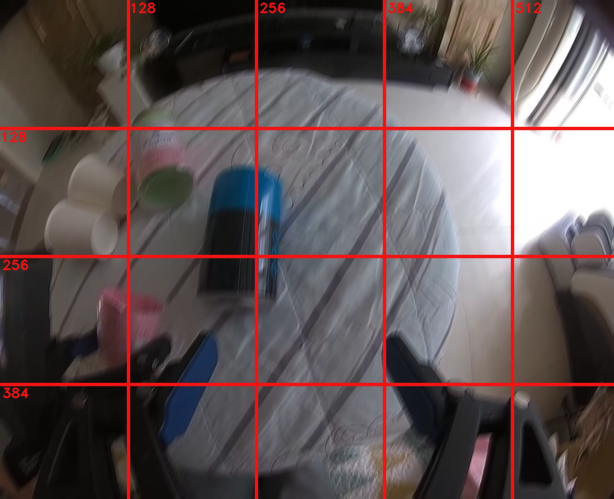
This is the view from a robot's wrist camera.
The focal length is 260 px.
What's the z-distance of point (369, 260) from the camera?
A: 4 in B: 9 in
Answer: B
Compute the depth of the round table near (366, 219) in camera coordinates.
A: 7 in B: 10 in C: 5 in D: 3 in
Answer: B
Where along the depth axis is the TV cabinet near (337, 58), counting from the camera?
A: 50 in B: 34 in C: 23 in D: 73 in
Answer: A
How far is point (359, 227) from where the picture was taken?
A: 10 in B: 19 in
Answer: A
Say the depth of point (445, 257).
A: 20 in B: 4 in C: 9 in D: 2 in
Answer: C
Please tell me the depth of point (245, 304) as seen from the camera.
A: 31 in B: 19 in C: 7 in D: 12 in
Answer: C
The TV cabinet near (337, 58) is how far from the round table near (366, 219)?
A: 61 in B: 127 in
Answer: A
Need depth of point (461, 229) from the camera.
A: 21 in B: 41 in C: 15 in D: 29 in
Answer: B
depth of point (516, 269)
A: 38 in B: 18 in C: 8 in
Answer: A
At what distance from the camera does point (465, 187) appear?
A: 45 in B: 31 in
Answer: A
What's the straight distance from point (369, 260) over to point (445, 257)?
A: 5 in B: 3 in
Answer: B
